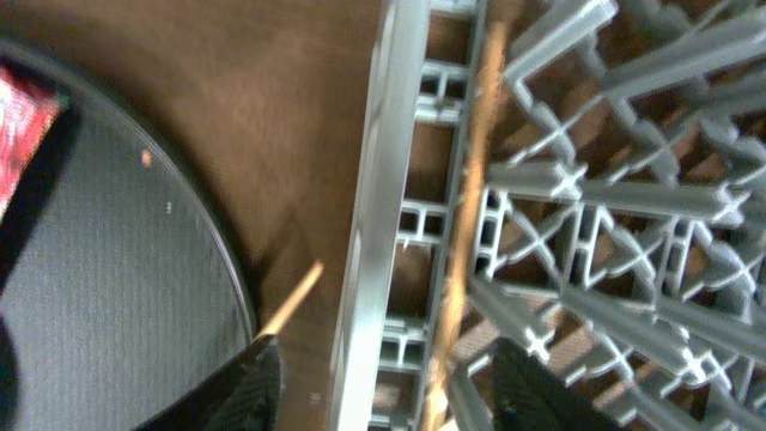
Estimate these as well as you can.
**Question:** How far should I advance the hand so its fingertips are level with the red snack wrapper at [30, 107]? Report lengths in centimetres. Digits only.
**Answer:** 11.7

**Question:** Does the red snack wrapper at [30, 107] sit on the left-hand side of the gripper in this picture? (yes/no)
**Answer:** Yes.

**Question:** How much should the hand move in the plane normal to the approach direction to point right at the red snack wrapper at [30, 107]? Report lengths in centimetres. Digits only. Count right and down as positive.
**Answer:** -16.8, -4.1

